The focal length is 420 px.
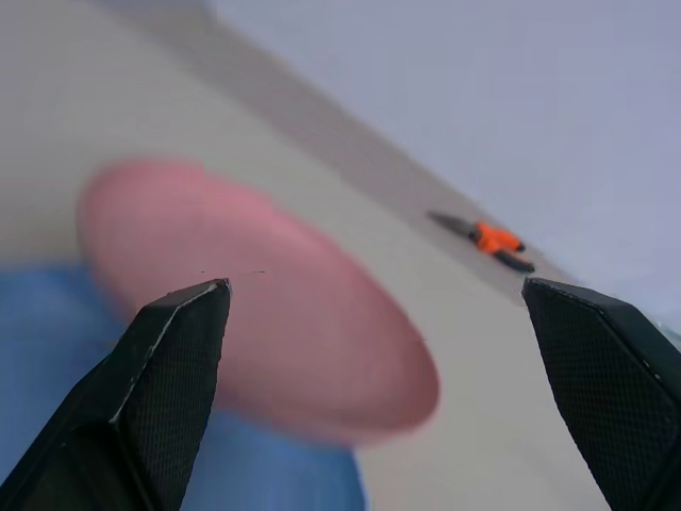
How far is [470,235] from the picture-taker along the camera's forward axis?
1.711ft

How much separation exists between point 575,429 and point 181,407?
7.4 cm

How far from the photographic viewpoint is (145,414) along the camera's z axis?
61 mm

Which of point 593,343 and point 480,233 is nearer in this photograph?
point 593,343

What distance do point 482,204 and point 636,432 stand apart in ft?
1.89

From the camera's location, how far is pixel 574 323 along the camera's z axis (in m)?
0.08

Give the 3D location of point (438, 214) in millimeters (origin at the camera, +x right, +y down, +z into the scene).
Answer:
(122, -56, 524)

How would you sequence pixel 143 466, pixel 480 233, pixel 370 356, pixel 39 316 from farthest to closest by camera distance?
pixel 480 233 → pixel 370 356 → pixel 39 316 → pixel 143 466

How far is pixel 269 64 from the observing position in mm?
550

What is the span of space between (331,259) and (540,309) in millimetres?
196

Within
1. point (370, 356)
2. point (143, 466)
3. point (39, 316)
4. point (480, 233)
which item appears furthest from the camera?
point (480, 233)

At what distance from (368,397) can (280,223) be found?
12.9cm

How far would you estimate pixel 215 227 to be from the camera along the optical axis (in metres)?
0.25

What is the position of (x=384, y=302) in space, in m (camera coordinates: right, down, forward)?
(0.028, 0.028, 0.269)

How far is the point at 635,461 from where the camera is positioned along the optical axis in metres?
0.06

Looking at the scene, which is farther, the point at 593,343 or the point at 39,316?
the point at 39,316

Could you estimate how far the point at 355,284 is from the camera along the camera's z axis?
0.903 ft

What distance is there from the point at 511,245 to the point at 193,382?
51.9cm

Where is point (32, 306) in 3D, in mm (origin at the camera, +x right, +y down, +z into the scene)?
(-114, 17, 153)

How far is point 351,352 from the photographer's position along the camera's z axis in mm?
234

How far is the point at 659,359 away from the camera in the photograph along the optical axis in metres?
0.06

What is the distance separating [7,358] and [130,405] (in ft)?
0.39
